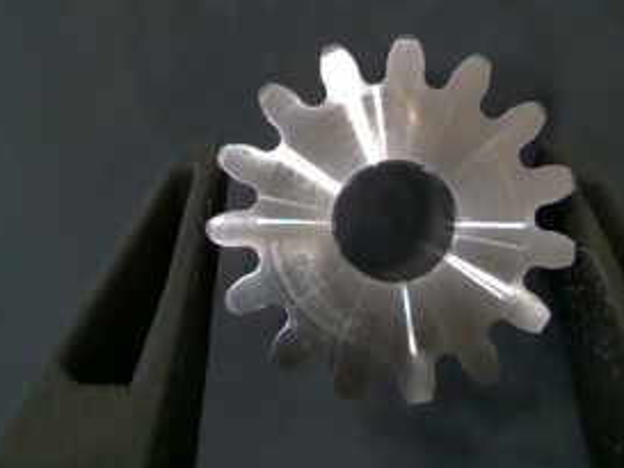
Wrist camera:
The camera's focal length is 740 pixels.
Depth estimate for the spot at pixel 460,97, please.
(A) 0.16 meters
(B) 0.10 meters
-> B
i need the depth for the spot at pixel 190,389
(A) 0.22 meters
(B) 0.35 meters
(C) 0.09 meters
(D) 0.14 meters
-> C
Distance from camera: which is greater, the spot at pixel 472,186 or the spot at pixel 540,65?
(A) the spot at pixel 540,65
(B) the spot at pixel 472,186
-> A
